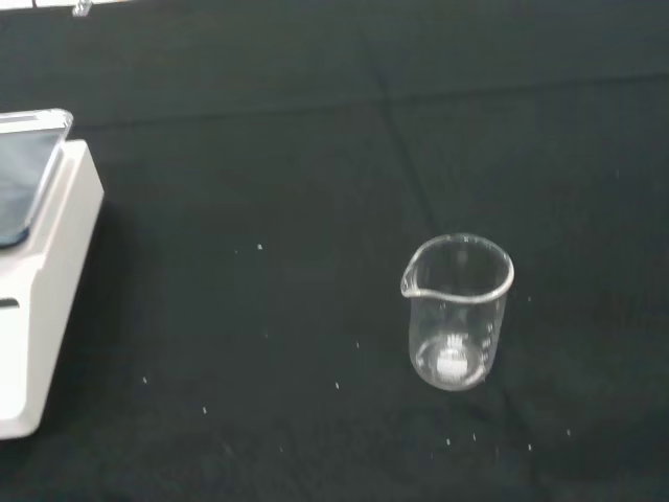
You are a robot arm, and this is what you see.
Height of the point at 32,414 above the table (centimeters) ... 2.3
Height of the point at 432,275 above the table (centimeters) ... 5.5
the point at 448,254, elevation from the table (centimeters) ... 6.3
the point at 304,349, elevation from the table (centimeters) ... 0.0
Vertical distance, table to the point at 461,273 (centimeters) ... 5.3
